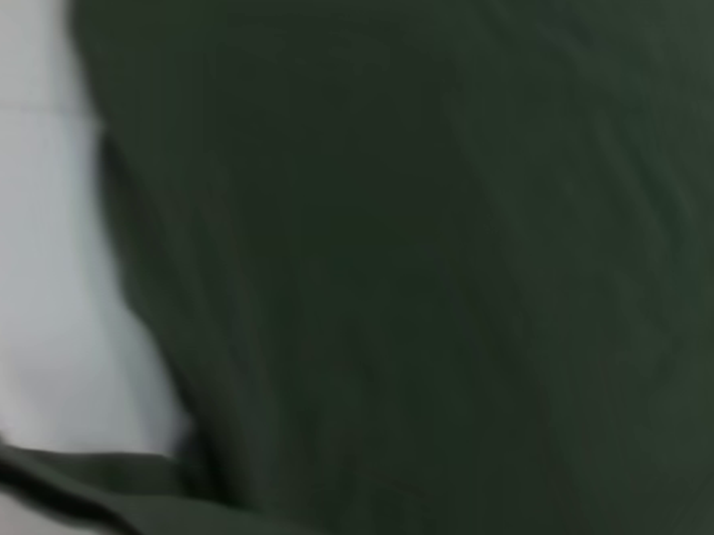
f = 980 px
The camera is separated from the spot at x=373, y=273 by 37 centimetres.
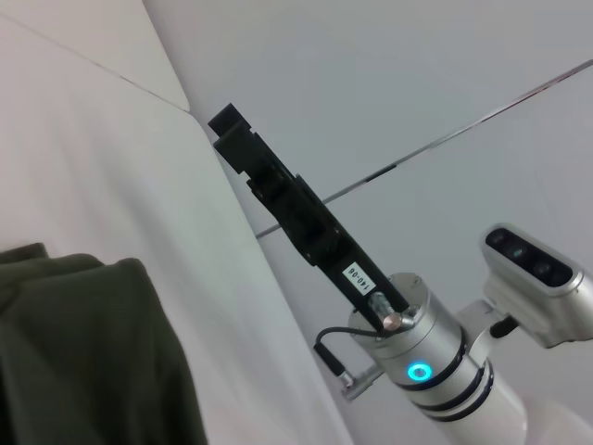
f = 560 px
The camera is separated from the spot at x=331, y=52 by 70 centimetres.
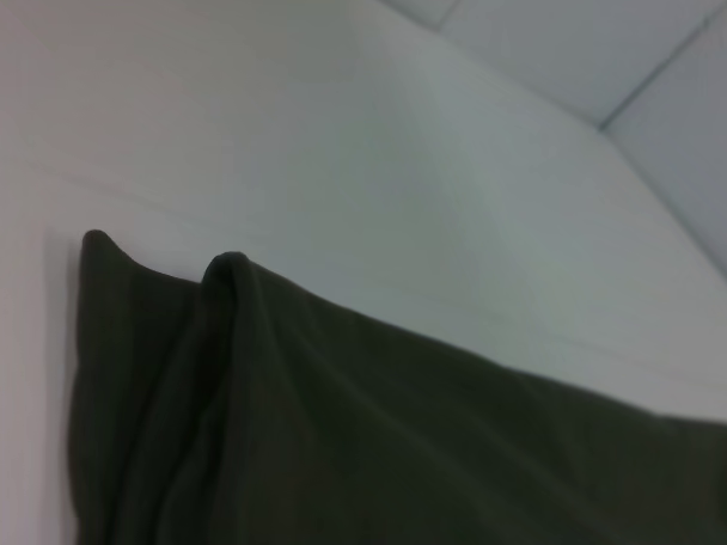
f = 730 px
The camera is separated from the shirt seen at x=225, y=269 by 34 centimetres.
